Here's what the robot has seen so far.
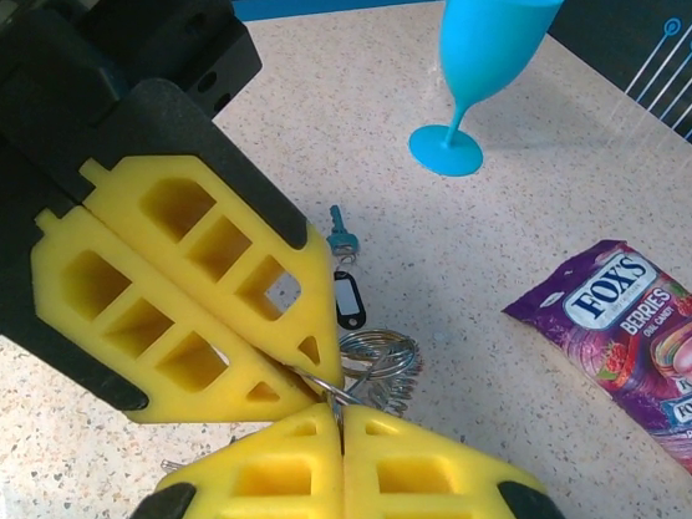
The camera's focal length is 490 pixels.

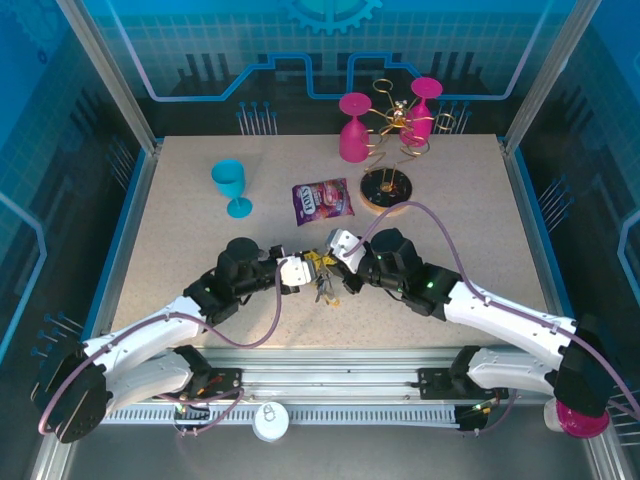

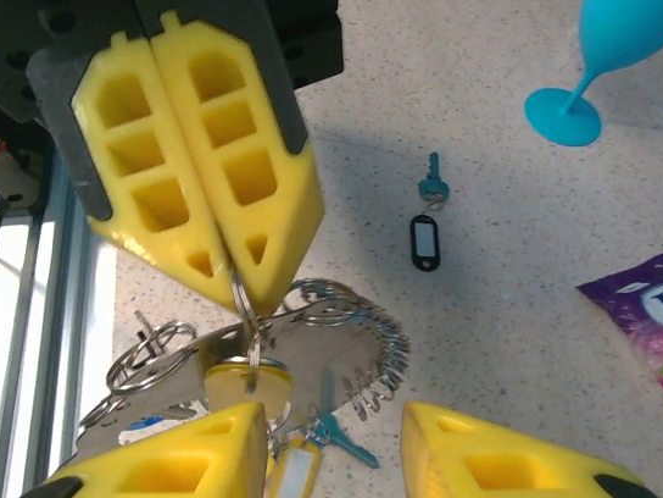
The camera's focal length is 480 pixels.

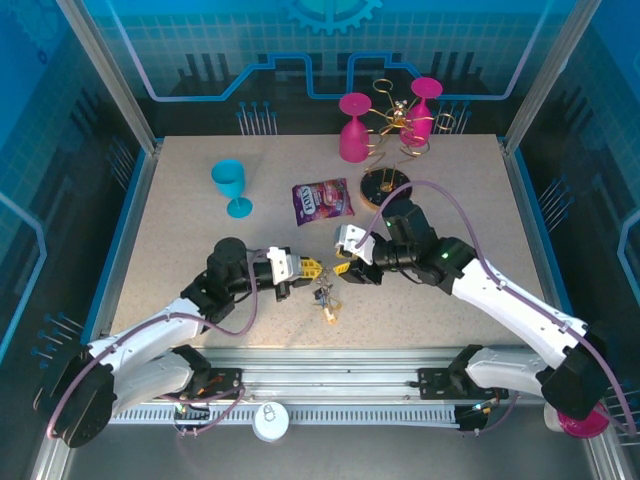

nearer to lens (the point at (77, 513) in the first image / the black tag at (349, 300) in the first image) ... point at (77, 513) in the first image
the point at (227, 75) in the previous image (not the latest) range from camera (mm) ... 105
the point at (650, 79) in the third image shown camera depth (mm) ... 499
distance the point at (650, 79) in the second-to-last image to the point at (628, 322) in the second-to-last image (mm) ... 308
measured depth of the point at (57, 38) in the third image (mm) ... 103
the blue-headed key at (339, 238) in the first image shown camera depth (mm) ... 392
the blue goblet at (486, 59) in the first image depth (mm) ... 363
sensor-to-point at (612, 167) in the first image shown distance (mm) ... 507
